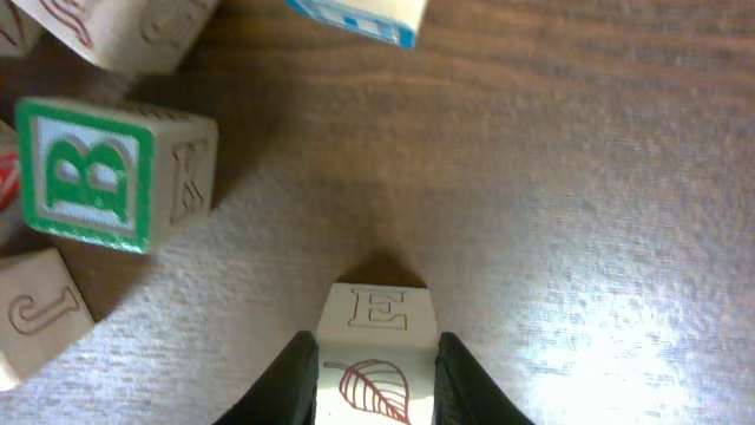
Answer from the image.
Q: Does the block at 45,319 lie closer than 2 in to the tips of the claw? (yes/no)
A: No.
